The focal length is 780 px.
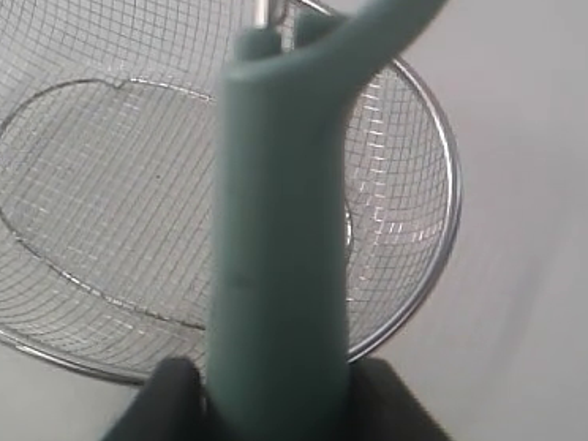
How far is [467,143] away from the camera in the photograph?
0.424 metres

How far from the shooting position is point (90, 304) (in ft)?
1.286

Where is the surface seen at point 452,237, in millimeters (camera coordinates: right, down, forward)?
(67, 7, 334)

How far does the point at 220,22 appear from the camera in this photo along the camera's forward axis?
439 mm

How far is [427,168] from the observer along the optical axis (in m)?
0.362

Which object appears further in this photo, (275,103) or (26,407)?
(26,407)

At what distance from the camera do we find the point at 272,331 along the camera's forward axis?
10.1 centimetres

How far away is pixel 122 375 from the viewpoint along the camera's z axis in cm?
31.6

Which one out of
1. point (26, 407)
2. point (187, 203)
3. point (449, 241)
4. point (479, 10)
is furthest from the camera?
point (479, 10)

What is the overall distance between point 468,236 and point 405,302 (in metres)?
0.095

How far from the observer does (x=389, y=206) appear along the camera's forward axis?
0.389m

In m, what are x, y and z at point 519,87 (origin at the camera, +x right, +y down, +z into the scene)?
(0.125, -0.074, 0.438)

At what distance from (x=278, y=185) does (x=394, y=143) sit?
11.39 inches

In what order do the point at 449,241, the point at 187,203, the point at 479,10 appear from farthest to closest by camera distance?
1. the point at 479,10
2. the point at 187,203
3. the point at 449,241

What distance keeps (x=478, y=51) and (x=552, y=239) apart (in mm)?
122

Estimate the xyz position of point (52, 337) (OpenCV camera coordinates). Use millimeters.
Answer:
(-112, 54, 361)

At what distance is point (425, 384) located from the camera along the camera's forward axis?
0.369 m

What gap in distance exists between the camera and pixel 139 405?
3.92 inches

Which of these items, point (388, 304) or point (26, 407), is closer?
point (388, 304)

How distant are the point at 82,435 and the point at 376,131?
0.206m

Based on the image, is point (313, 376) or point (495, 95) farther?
point (495, 95)

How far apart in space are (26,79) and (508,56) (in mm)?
278
